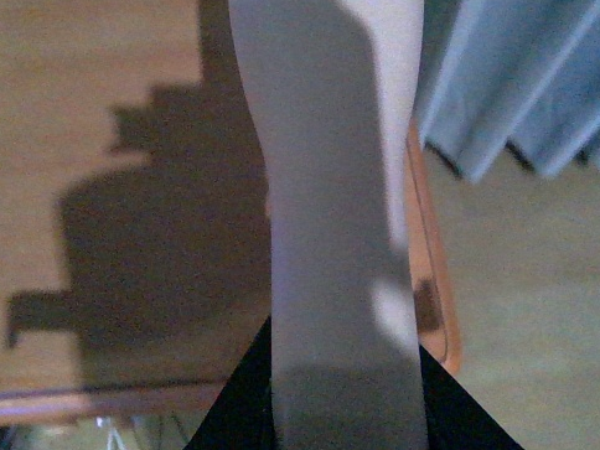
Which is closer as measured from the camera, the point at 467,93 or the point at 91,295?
the point at 91,295

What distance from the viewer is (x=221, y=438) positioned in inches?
2.63

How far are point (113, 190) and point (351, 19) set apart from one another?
0.628 feet

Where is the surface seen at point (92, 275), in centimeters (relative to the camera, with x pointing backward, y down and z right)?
(-22.6, 2.4, -9.6)

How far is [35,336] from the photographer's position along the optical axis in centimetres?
21.4

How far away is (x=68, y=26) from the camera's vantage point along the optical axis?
286 mm

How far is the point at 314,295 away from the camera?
0.075m

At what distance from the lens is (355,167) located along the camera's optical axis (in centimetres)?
7.9

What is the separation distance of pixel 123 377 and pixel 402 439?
168mm

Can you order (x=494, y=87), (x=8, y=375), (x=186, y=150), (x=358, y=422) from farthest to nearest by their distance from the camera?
(x=494, y=87) > (x=186, y=150) > (x=8, y=375) > (x=358, y=422)

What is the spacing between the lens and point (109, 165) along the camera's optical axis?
249mm

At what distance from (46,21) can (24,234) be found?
0.455 ft

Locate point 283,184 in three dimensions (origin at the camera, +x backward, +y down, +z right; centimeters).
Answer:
(-8.3, -0.7, -0.3)

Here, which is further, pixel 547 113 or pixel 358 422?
pixel 547 113

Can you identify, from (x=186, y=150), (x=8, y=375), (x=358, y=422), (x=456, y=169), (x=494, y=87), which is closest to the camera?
(x=358, y=422)

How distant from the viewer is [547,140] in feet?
2.457

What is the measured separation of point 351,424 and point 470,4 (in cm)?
49.5

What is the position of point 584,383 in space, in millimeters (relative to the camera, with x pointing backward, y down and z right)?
(-718, 230, 411)

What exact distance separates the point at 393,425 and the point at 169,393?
0.520 feet

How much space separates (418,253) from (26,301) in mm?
183

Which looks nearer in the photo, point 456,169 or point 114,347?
point 114,347

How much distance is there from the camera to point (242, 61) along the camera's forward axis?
0.093m

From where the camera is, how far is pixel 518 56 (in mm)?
586
